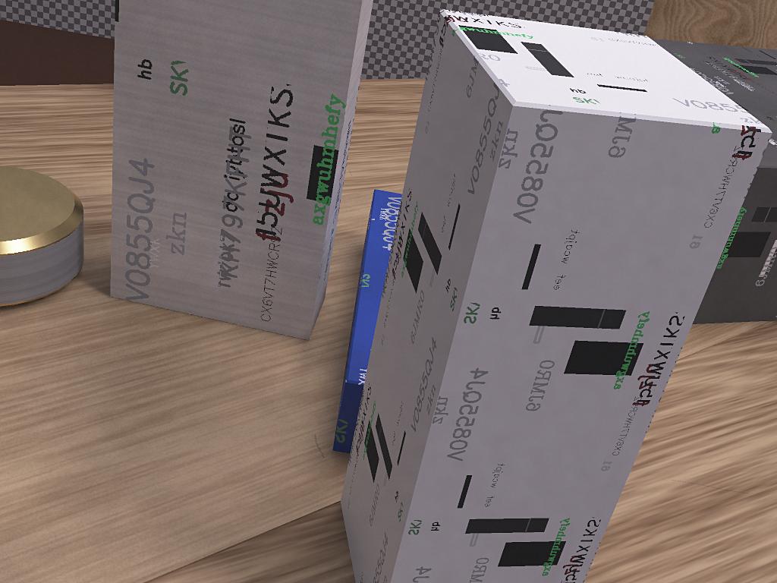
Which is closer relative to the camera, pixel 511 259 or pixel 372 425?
pixel 511 259

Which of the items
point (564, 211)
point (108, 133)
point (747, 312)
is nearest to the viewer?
point (564, 211)

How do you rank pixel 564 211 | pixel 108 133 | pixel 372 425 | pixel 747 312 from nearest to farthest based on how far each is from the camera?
1. pixel 564 211
2. pixel 372 425
3. pixel 747 312
4. pixel 108 133

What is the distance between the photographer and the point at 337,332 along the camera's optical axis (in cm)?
44.5

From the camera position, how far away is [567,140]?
0.660ft

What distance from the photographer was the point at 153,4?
1.188 feet

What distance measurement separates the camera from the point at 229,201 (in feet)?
1.319

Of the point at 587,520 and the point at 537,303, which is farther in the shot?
the point at 587,520

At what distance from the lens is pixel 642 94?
0.706ft

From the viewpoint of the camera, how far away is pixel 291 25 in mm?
359

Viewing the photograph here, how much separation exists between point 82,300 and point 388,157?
0.274m

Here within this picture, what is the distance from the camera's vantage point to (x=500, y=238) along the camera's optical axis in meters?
0.212

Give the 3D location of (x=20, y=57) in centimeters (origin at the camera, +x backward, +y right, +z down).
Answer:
(-269.3, -108.9, -69.3)

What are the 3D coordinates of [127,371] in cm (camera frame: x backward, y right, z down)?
(-39.2, -11.3, 3.5)

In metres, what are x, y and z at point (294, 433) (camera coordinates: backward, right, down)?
(-0.377, -0.039, 0.059)

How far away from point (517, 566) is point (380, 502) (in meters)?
0.047

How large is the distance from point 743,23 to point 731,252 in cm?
42.3

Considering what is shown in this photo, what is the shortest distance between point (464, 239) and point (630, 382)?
0.211 feet

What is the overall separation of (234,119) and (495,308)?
0.199 meters

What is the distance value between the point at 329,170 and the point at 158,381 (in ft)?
0.382

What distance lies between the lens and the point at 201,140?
1.277ft

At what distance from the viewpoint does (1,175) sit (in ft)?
1.468

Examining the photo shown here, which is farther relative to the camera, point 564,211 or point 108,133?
point 108,133
